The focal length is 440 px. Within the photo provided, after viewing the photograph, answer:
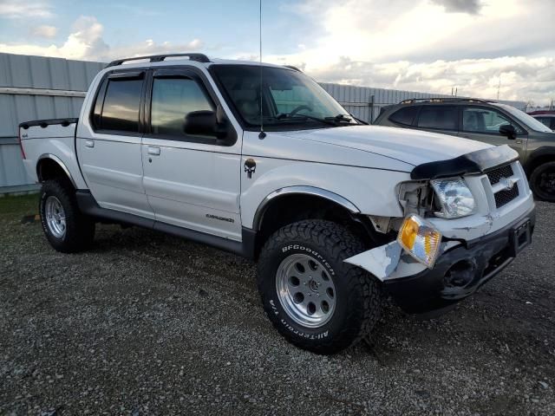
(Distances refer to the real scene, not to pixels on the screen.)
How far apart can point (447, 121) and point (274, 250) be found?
21.1 ft

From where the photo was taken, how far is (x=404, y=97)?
18.5m

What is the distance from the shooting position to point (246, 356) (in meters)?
2.93

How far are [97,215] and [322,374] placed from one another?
2.99 metres

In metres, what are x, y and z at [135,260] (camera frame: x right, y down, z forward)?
(-1.57, 0.58, 4.86)

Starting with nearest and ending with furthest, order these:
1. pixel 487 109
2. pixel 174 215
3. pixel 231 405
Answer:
pixel 231 405, pixel 174 215, pixel 487 109

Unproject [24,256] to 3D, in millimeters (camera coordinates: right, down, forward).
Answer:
(-2890, 560, 5008)

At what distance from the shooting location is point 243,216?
327 centimetres

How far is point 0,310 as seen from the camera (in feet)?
11.9

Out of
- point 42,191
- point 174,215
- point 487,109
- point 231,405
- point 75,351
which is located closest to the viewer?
point 231,405

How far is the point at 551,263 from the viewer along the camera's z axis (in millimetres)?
4641

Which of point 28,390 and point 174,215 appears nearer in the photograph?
point 28,390

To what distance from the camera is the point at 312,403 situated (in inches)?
97.1

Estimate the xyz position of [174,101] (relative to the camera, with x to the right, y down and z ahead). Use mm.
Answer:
(-869, -899, 3705)

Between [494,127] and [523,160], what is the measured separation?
79 cm

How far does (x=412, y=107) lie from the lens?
28.1 feet

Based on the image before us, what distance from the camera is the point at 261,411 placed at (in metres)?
2.41

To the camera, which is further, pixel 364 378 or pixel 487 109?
pixel 487 109

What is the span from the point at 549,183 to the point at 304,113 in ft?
21.3

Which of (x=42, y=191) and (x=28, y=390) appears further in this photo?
(x=42, y=191)

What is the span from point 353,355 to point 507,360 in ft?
3.26

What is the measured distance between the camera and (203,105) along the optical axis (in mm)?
3469

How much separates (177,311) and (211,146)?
138 cm
